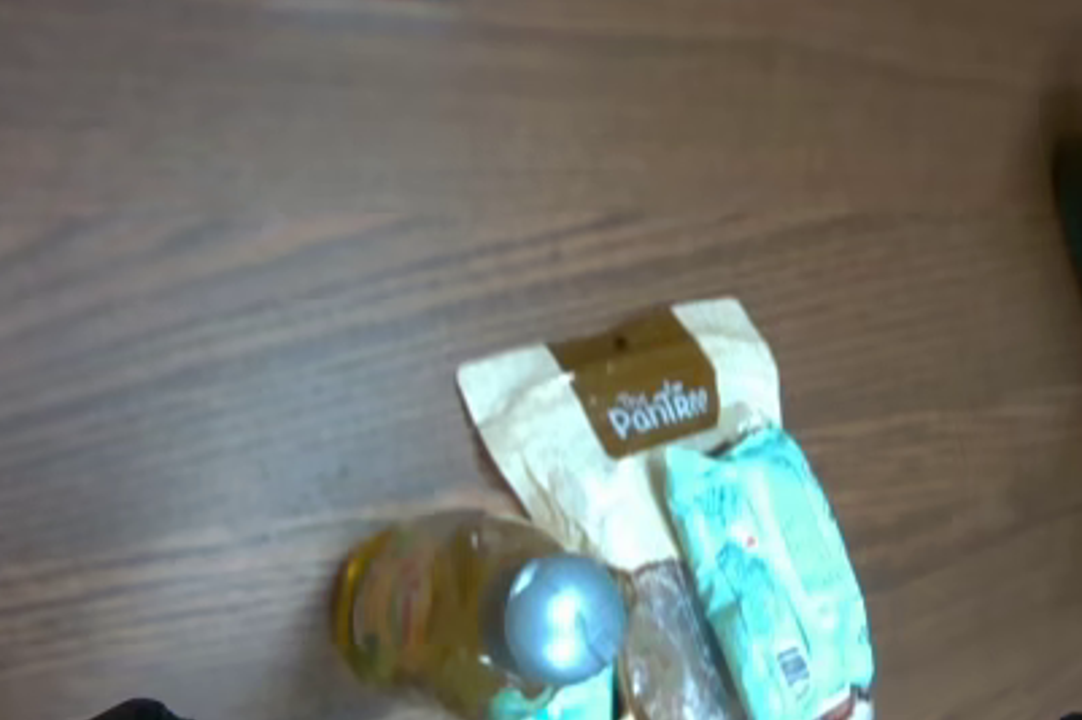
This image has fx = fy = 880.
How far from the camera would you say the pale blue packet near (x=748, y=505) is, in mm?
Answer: 372
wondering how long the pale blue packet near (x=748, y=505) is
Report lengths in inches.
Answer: 4.7
